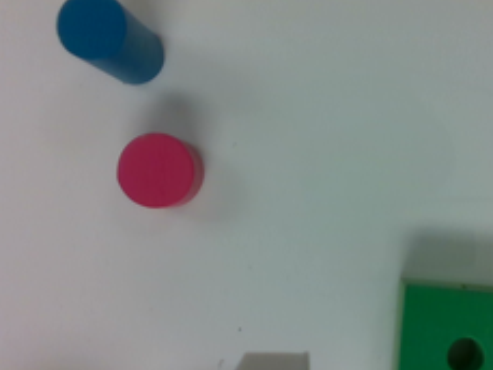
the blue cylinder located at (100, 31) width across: 1.0 in.
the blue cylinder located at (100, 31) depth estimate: 10.7 in.
